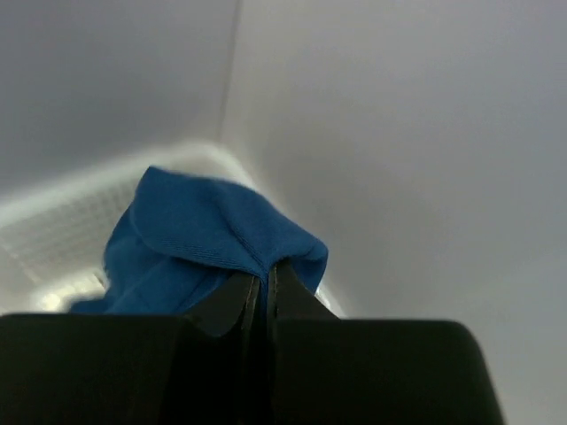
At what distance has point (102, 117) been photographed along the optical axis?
26.3cm

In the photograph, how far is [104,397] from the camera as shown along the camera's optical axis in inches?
1.15

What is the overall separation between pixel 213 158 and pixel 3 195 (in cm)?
17.4

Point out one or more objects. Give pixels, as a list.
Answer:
- royal blue t-shirt (190,239)

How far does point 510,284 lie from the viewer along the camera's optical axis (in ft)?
0.58

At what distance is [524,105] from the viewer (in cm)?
14.1

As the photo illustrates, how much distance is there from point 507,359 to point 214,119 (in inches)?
12.04

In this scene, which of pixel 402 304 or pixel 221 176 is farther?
pixel 221 176

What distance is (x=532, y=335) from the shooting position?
7.04 inches

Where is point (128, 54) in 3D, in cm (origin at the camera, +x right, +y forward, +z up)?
(-10.5, 23.3, 11.1)

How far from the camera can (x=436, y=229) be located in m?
0.20

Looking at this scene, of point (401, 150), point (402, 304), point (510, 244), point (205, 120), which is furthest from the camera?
point (205, 120)

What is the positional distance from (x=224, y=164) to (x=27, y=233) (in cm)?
17.8

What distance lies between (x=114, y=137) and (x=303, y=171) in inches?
6.29

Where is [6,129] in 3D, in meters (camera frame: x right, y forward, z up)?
(-0.182, 0.225, 0.058)

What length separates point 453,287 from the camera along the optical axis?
0.21 m

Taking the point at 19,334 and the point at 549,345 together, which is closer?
the point at 19,334

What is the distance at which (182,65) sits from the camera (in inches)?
10.56
